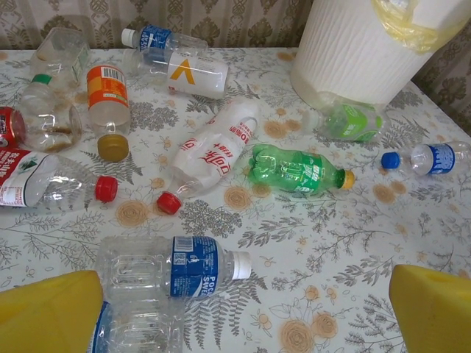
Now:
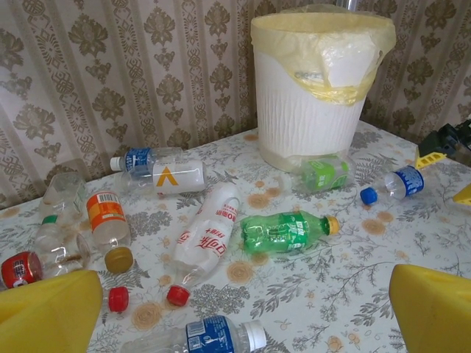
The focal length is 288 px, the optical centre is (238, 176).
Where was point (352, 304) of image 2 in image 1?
[340, 262]
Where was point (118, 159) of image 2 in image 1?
[131, 32]
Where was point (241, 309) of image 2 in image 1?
[229, 234]
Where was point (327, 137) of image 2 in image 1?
[374, 83]
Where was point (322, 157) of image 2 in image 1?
[359, 104]
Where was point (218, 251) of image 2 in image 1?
[222, 170]
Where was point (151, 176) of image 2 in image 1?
[167, 64]
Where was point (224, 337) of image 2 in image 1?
[211, 260]
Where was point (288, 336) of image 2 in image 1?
[270, 274]
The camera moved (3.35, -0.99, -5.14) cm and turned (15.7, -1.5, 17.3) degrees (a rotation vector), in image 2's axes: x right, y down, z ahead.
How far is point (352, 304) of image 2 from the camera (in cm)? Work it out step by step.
Match in image 1: (340, 262)
Lens distortion: small
Corrected for the turn = (340, 262) rotated by (-15.7, 1.5, -17.3) degrees = (397, 316)
Shift in x = 397 - 352 = 45 px
Pixels from centre = 397 - 238 = 159 px
Depth = (focal length * move right - pixels from centre * move ahead) / shift = (288 * 3.35 - 159 * (-5.14)) / 45 = (964.8 - (-817.26)) / 45 = 1782.06 / 45 = 39.6 cm
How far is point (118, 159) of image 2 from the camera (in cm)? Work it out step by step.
Match in image 1: (131, 32)
Lens distortion: small
Corrected for the turn = (131, 32) rotated by (-15.7, 1.5, -17.3) degrees = (124, 153)
Shift in x = 124 - 118 = 6 px, too small to triangulate
Estimated depth ~ 64.4 cm
